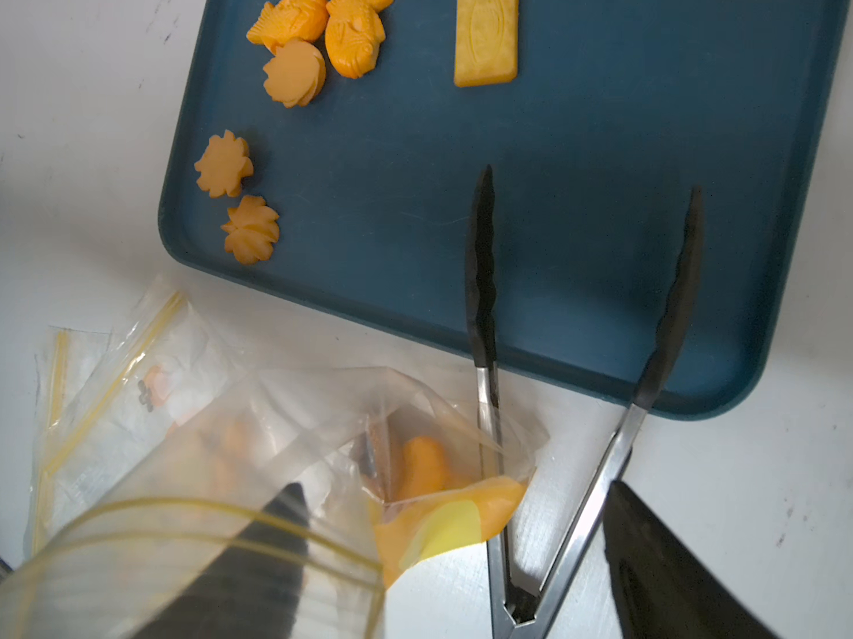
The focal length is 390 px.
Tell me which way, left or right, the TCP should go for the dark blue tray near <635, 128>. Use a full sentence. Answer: Compared with the jaws, the dark blue tray near <635, 128> is off to the right.
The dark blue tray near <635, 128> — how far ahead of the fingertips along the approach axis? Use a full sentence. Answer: The approach depth from the fingertips to the dark blue tray near <635, 128> is about 15.2 centimetres.
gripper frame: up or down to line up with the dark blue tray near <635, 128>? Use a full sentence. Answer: To aim directly at the dark blue tray near <635, 128>, the end effector must shift, in its own frame, up.
